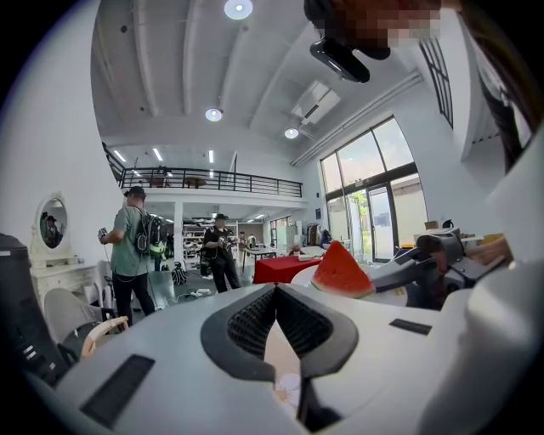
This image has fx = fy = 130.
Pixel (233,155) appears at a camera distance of 6.00 metres.
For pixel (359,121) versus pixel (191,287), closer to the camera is pixel (191,287).
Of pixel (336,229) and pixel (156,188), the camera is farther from pixel (336,229).
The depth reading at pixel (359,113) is 3.03 metres.
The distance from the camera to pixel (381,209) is 3.29 metres.
